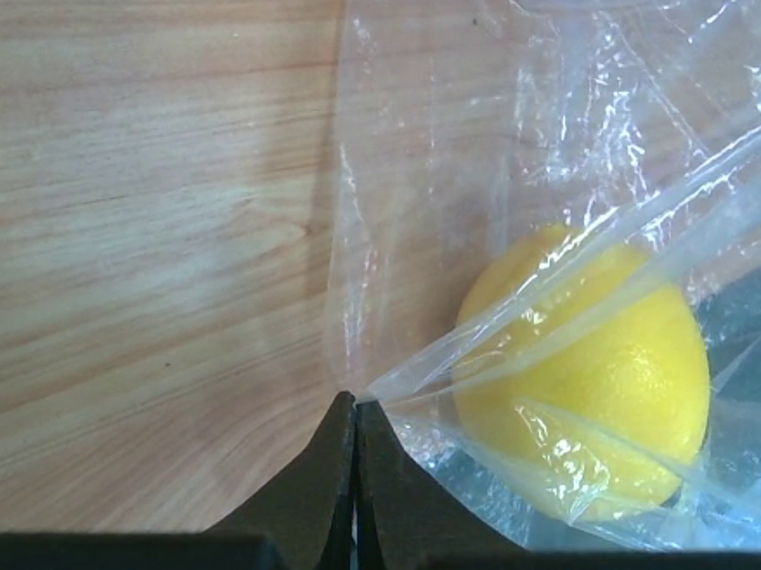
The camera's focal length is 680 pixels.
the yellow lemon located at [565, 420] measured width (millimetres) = 65
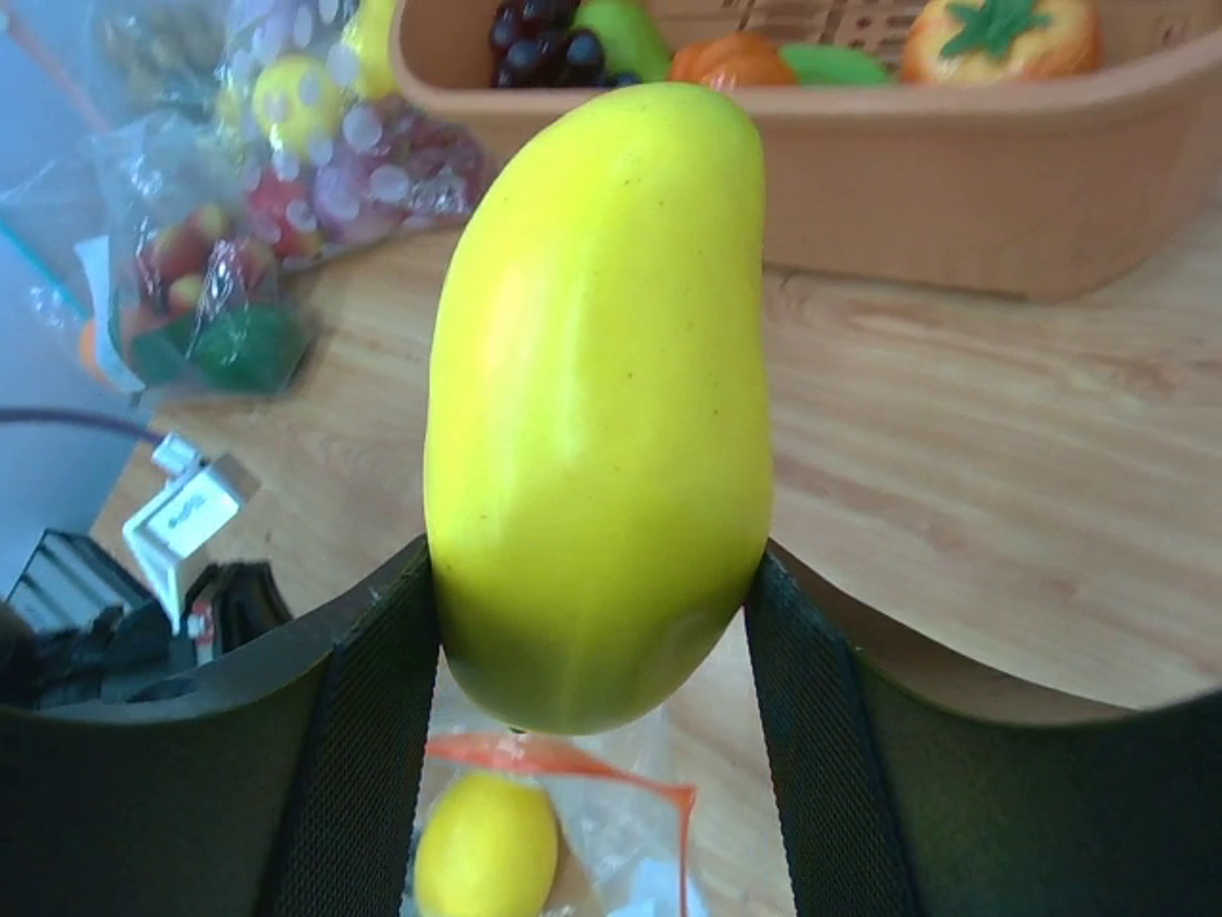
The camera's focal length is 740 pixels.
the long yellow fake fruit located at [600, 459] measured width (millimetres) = 54
